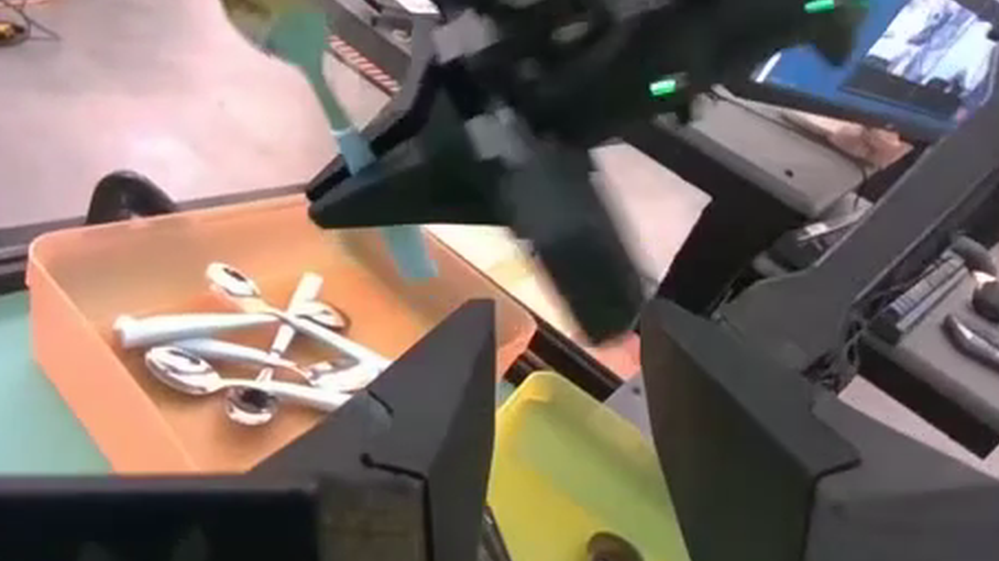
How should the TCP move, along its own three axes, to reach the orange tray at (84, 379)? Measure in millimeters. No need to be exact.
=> left: 215 mm / down: 141 mm / forward: 196 mm
